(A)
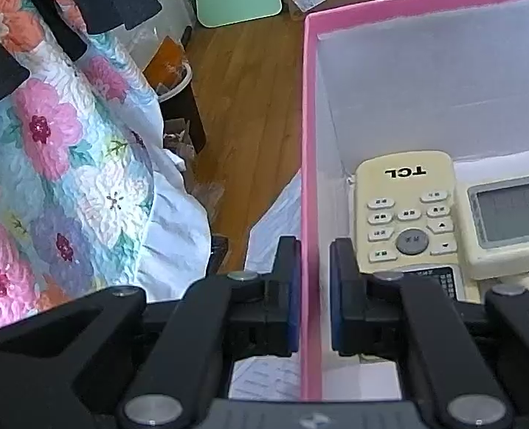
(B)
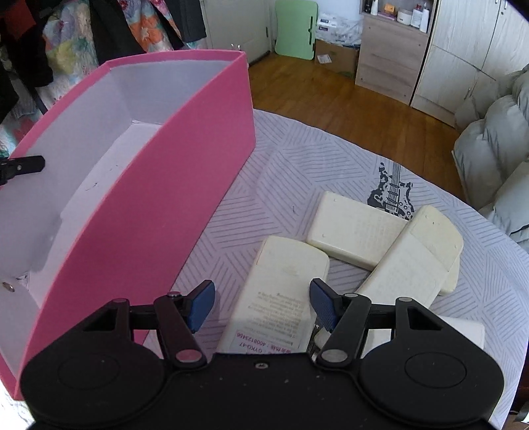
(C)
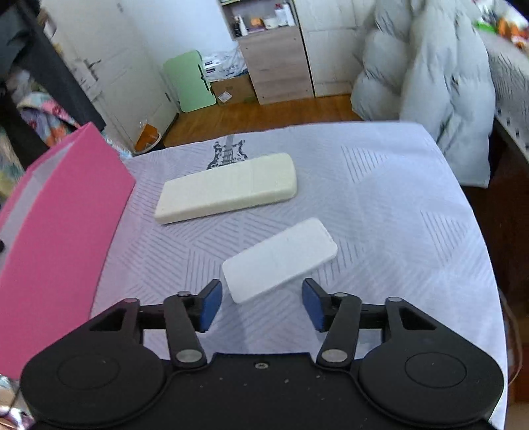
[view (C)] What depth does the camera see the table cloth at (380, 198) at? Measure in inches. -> around 7.3 inches
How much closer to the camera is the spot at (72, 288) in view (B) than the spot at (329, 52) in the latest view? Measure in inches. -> 50.3 inches
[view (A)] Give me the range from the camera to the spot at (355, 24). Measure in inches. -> around 9.9 inches
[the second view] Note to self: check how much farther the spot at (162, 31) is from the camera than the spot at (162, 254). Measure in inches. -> around 19.9 inches
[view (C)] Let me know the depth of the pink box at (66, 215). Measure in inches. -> around 7.4 inches
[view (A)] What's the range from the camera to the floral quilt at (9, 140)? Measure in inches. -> around 31.4 inches
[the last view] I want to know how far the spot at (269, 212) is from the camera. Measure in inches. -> around 8.1 inches
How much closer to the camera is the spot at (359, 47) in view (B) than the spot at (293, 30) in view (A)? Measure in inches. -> 28.5 inches
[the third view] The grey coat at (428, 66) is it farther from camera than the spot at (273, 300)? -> yes
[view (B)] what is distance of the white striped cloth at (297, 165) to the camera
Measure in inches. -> around 9.7 inches
